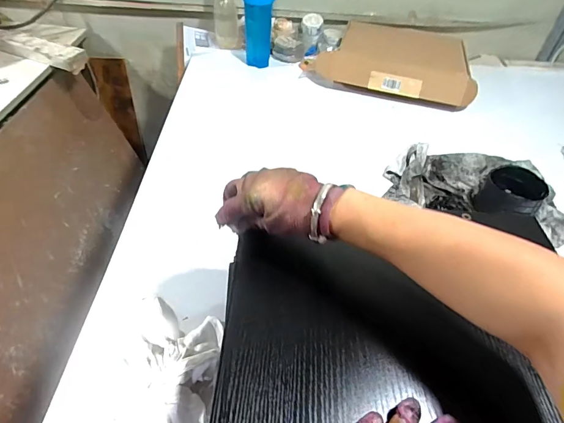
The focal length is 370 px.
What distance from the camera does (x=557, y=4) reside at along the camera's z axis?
1306 mm

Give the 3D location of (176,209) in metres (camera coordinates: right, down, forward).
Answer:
(-0.207, -0.003, 0.720)

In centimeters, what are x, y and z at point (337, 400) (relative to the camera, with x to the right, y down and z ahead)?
(4.8, 16.1, 31.2)

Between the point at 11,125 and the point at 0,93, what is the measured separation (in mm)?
97

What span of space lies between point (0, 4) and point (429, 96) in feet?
4.827

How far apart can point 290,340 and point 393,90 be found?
2.915 feet

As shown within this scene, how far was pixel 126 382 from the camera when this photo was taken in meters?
0.465

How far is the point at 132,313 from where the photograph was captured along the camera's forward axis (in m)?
0.546

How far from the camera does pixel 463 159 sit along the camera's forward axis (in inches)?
33.89

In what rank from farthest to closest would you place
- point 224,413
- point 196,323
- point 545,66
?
point 545,66, point 196,323, point 224,413

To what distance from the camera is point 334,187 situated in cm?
36.6

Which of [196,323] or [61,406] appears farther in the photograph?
[196,323]

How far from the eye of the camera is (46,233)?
109.3 centimetres

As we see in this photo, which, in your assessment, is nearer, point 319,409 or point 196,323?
point 319,409

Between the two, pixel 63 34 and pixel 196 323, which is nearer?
pixel 196 323

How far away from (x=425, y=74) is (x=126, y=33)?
108.8 cm

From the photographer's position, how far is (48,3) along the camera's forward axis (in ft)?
4.228

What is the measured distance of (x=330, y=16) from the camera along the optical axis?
51.93 inches

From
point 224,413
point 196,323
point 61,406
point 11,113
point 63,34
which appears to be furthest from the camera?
point 63,34

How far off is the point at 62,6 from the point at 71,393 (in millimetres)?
1367

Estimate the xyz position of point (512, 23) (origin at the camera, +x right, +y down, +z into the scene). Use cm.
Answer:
(88.8, -72.5, 141.3)

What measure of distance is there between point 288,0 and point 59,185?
0.990 meters

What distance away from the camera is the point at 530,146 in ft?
3.469
